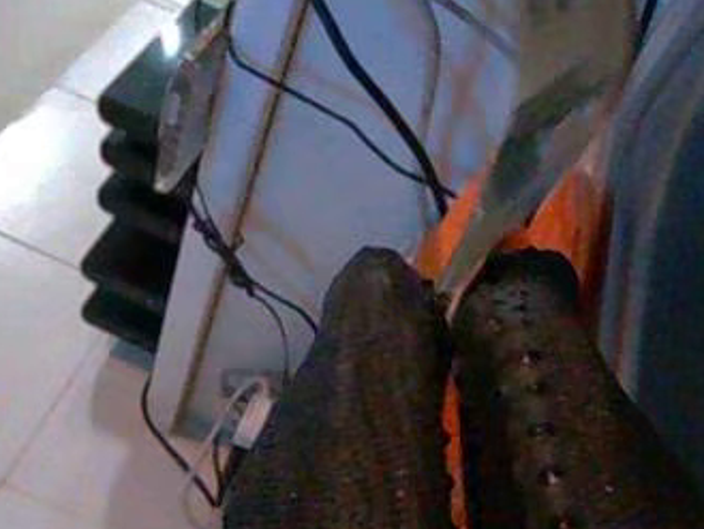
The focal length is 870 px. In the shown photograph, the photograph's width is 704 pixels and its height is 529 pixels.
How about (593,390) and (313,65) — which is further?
(313,65)

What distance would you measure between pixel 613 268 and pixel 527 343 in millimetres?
316

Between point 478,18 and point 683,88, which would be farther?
point 478,18

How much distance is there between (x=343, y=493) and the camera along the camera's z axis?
0.063m

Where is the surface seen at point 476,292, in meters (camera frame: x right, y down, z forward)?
(0.012, 0.003, 0.085)

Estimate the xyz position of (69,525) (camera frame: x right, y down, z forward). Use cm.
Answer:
(-28.8, 26.7, 89.7)

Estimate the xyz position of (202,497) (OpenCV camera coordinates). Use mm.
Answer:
(-162, 253, 949)

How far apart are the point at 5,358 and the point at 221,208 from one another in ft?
1.471

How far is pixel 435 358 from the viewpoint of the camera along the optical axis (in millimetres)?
78

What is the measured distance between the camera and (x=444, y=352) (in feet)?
0.263

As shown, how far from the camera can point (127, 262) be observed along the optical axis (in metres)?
0.877

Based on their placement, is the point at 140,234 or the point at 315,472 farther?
the point at 140,234

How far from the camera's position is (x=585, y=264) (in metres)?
0.381

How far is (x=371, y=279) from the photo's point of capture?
0.088 m

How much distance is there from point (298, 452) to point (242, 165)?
0.579 meters

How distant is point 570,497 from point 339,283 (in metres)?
0.040

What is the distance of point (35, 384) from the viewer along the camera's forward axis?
38.33 inches

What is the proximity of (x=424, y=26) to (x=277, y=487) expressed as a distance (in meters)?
0.487

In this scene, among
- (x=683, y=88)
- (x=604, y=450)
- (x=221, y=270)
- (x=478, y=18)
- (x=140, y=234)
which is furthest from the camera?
(x=140, y=234)

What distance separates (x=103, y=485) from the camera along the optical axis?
3.048 feet

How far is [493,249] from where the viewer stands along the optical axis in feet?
0.313

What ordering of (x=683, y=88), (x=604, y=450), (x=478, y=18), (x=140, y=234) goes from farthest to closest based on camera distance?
(x=140, y=234) > (x=478, y=18) > (x=683, y=88) > (x=604, y=450)

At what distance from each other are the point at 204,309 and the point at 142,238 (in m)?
0.138
